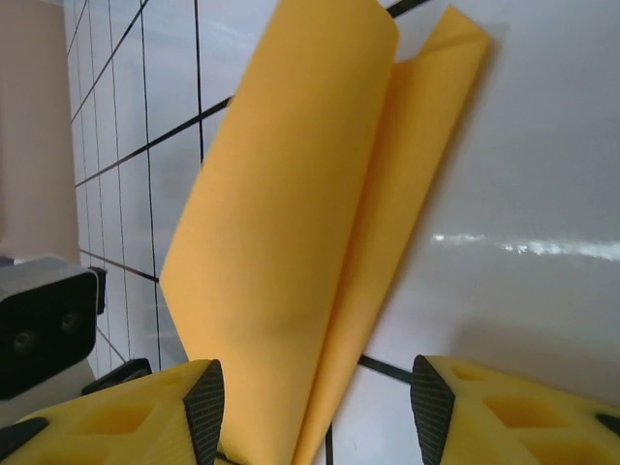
### Between point x=60, y=216 and point x=514, y=200, which is further from where the shot was taken? Reply in plain English.
I think point x=60, y=216.

### Between point x=71, y=318 and point x=571, y=317, which is further from where the shot was taken? Reply in plain English.
I think point x=71, y=318.

### Between point x=48, y=74 and point x=216, y=382, which is further from where the shot was taken? Reply in plain English.
I think point x=48, y=74.

### Please verify whether the lens is less than 100 millimeters from point x=600, y=390.
Yes

### Let me check the distance from point x=48, y=74 to point x=71, y=318. I need it in millimetres. Reply in plain English.
Roughly 627 millimeters.

### How far would I have to move to get from point x=571, y=317 to point x=216, y=382 in a straight line? I need it in millimetres. Reply in plain English.
My estimate is 78 millimeters.

